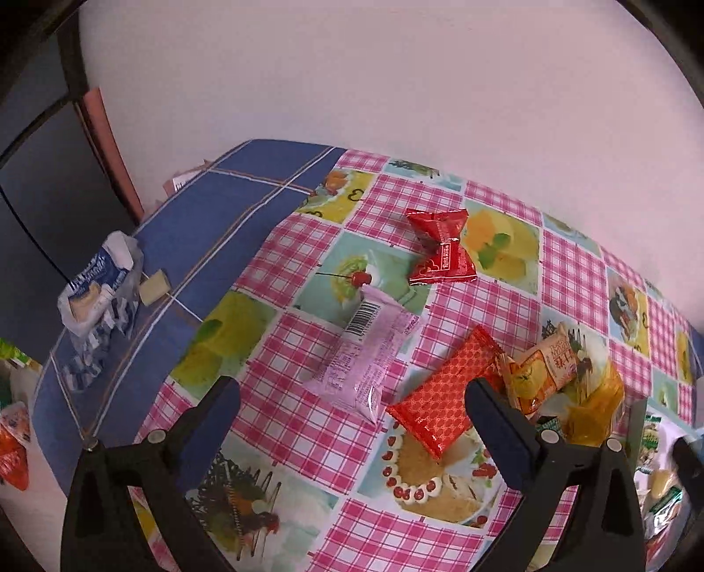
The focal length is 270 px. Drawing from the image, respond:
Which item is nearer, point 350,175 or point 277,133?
point 350,175

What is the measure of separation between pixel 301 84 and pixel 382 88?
0.478ft

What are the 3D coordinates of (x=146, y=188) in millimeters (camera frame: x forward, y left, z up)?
(866, 907, 506)

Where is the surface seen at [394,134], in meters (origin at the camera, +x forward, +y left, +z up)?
(0.361, -0.068, 0.261)

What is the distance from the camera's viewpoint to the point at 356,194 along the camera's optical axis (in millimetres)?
350

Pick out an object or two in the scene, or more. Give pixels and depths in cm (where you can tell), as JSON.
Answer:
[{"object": "opened tissue pack", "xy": [99, 286]}, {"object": "pink packet", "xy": [363, 359], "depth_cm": 19.1}, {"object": "pink-checked fruit-print oilcloth", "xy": [568, 273], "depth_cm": 26.9}, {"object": "blue plaid cloth", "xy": [211, 211], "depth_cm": 34.5}]

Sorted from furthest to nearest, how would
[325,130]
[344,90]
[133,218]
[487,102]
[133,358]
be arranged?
[133,218] → [325,130] → [344,90] → [487,102] → [133,358]

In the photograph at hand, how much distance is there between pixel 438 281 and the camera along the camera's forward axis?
26.9 centimetres

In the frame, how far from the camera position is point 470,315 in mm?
250

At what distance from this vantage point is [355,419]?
0.202m

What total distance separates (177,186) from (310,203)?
584 millimetres

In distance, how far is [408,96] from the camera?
0.299m

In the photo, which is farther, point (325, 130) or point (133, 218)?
point (133, 218)

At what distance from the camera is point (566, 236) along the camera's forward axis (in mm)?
292

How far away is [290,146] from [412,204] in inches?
10.95

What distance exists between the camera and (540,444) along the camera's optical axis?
0.058 metres

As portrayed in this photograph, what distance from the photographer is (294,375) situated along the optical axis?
0.723 ft

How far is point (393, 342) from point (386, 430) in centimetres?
7.2
